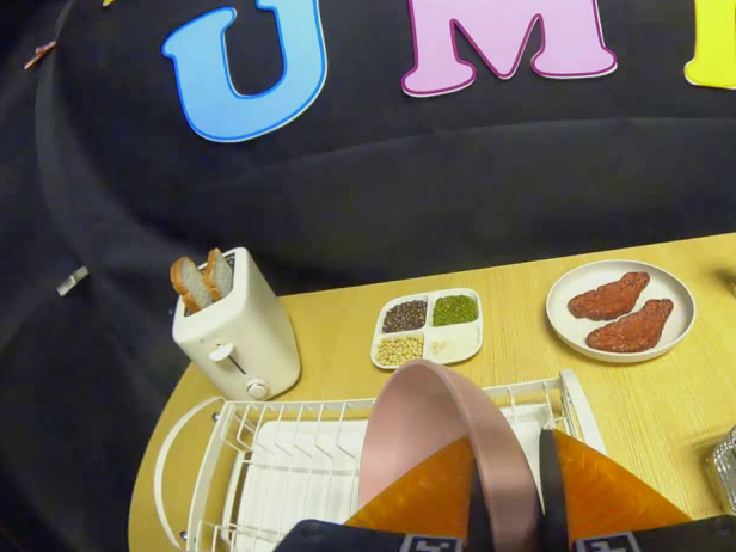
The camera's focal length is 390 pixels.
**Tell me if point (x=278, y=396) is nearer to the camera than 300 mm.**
no

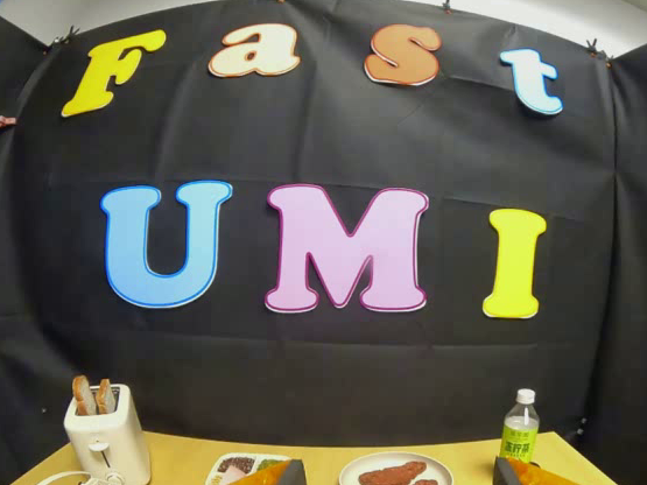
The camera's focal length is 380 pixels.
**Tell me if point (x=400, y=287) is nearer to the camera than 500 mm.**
no

